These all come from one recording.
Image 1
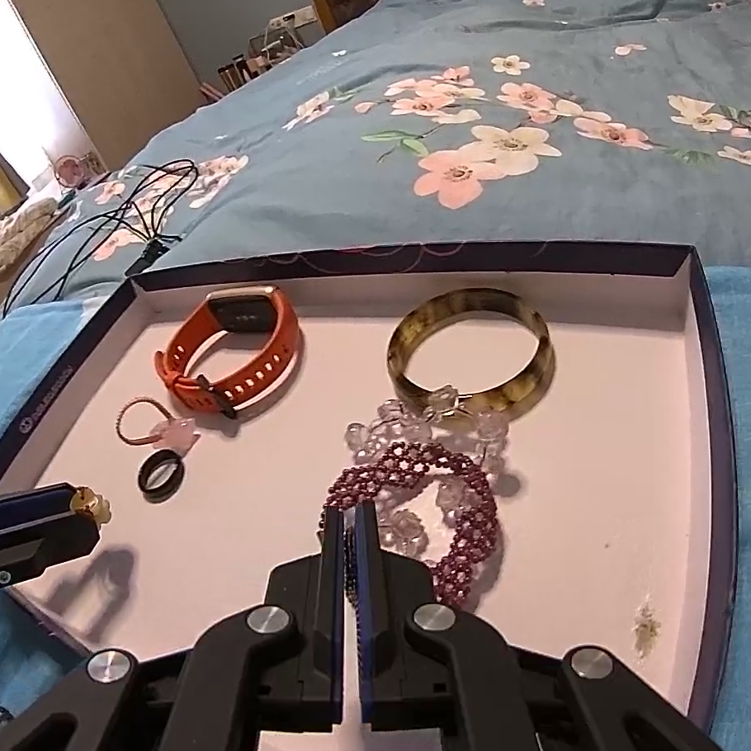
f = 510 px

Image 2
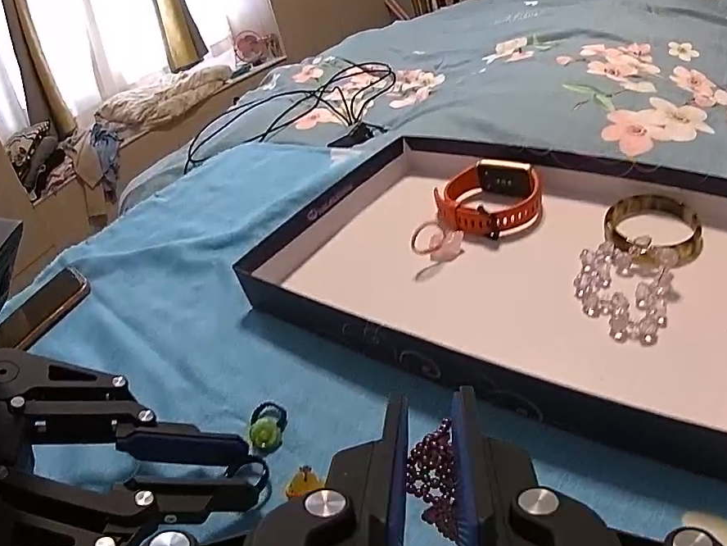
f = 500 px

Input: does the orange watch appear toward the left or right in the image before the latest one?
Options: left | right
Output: left
